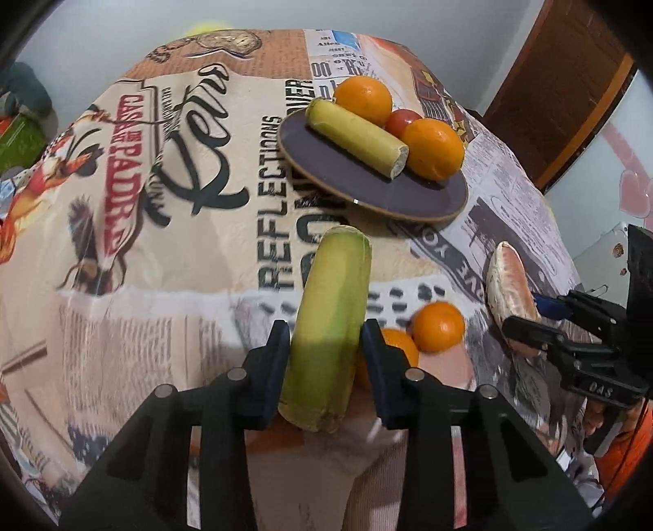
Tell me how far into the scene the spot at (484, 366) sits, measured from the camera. 15 cm
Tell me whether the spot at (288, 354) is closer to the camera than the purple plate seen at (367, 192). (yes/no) yes
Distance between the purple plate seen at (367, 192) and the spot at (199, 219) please 13 cm
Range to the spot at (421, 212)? 19 cm
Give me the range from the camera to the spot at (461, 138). 31 cm
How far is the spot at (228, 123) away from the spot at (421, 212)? 22 cm
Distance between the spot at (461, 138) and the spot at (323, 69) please 25 cm
